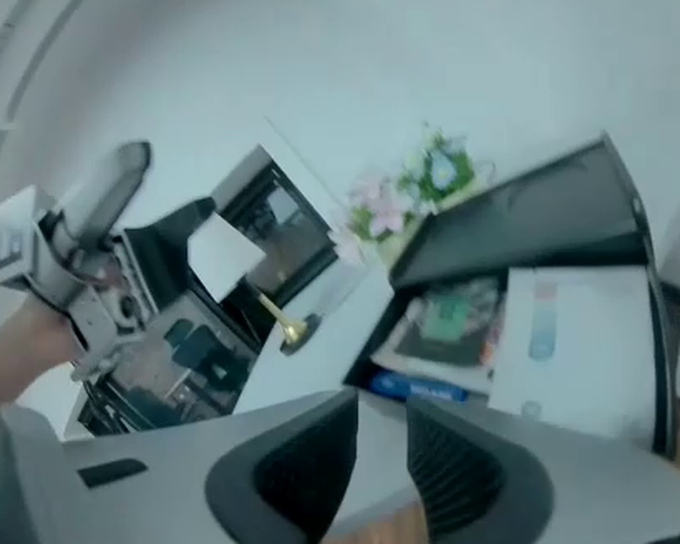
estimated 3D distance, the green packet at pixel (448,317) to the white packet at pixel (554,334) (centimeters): 9.4
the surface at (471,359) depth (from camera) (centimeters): 16.2
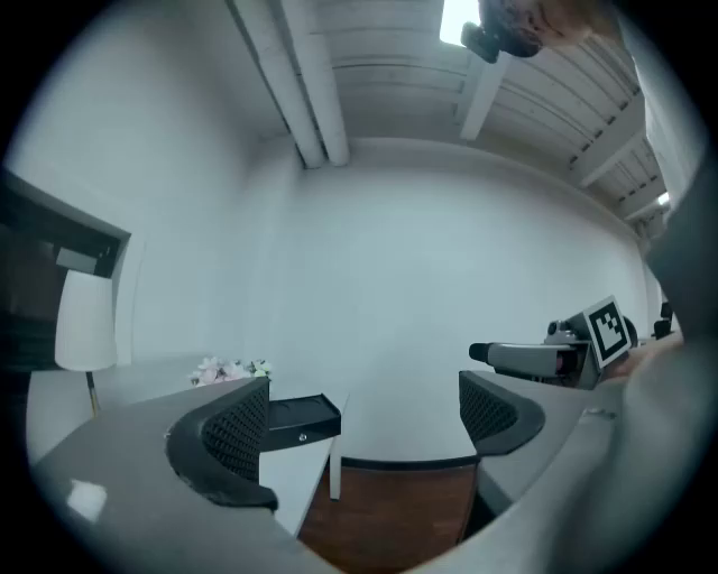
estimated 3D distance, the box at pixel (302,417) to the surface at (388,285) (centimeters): 82.3
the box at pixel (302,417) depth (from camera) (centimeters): 38.1
